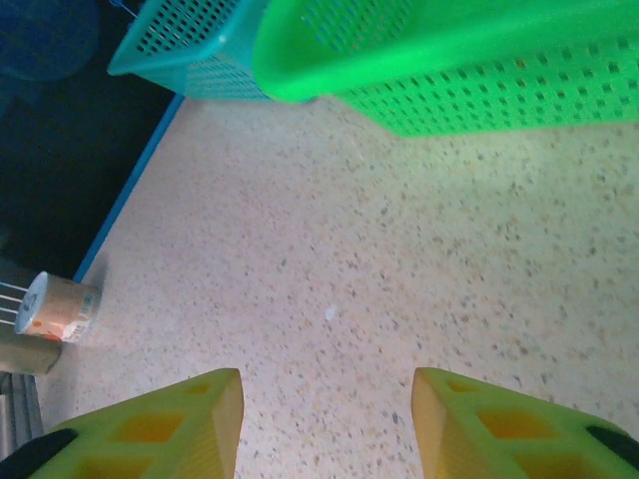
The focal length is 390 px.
### How much is the width of the small can at x=58, y=306? Round it. Reply in plain English.
The breadth of the small can at x=58, y=306 is about 9 cm.

### What is the distance between the camera and the green basket at x=429, y=67? Round it. Reply in plain English.
The camera is separated from the green basket at x=429, y=67 by 13 cm.

### What depth does the camera see the small can at x=58, y=306 at? Round it. Reply in plain English.
The distance between the camera and the small can at x=58, y=306 comes out to 44 cm.

### Estimate how far from the lens the teal basket at x=190, y=47 is. Round it. Reply in plain English.
From where the picture was taken, the teal basket at x=190, y=47 is about 28 cm away.

